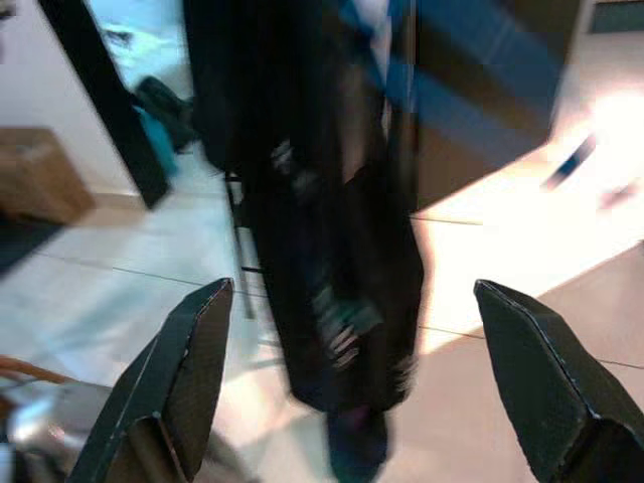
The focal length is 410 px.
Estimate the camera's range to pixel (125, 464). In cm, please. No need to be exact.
6 centimetres
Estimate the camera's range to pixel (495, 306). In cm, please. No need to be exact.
10 centimetres
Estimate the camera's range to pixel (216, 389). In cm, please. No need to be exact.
9 centimetres
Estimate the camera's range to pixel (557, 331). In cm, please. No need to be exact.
8 centimetres
